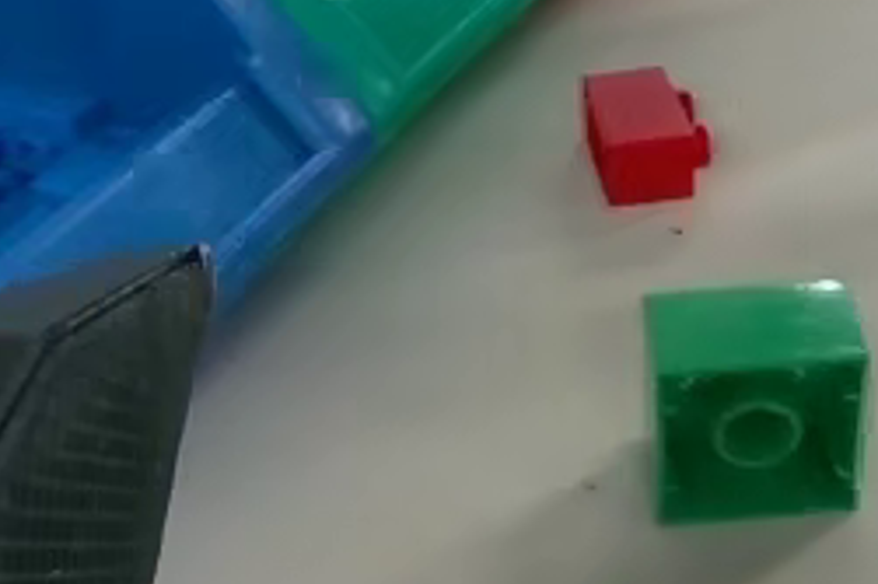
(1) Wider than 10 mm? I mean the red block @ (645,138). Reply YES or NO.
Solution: YES
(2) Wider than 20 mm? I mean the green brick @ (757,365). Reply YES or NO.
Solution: YES
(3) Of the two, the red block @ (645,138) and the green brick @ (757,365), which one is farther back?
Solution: The red block
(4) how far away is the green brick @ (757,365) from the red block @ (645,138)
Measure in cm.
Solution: 9.5 cm
